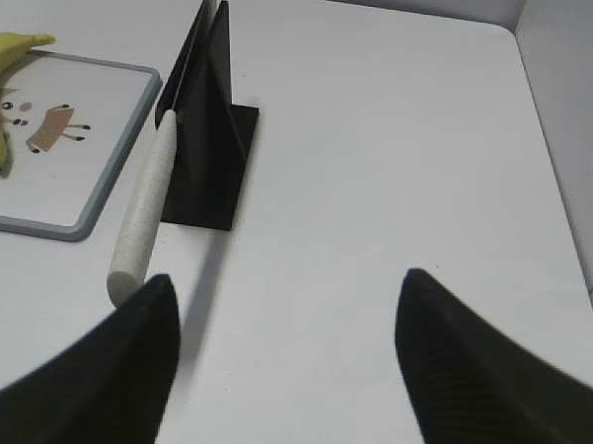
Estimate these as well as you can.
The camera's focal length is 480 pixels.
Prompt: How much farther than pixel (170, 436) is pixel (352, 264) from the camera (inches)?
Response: About 3.4 inches.

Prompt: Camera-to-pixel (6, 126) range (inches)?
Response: About 17.7 inches.

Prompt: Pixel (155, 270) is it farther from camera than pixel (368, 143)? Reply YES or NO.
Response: NO.

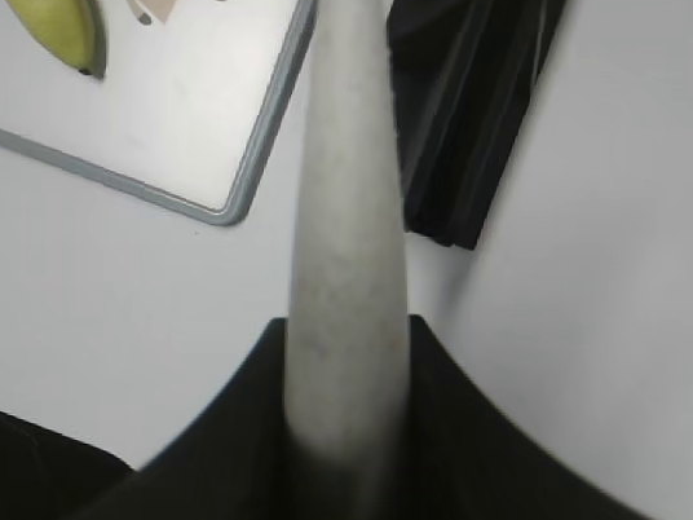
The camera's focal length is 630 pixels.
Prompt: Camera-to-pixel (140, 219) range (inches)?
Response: About 12.4 inches.

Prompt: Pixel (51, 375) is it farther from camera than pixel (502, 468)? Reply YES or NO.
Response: YES.

